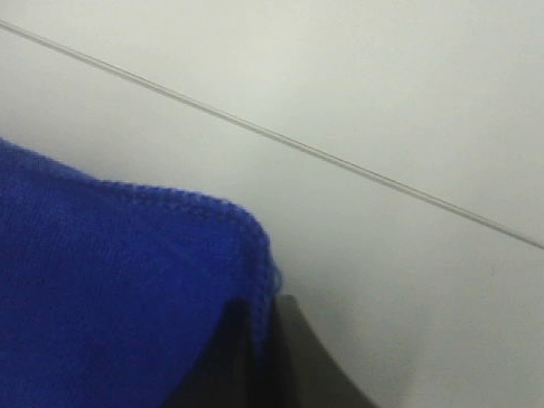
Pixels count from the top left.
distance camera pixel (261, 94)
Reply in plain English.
It's about 24.2 centimetres away.

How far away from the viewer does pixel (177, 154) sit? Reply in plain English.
The depth is 23.7 centimetres.

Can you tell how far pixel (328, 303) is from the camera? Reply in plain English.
Close to 22.1 centimetres.

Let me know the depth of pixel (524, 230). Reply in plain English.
Close to 22.5 centimetres.

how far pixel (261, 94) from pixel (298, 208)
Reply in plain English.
Close to 5.3 centimetres.

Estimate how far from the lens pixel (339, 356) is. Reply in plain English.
About 21.6 centimetres.

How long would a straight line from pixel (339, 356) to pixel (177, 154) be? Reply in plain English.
They're about 10.5 centimetres apart.

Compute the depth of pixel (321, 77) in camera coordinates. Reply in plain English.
The depth is 24.2 centimetres.

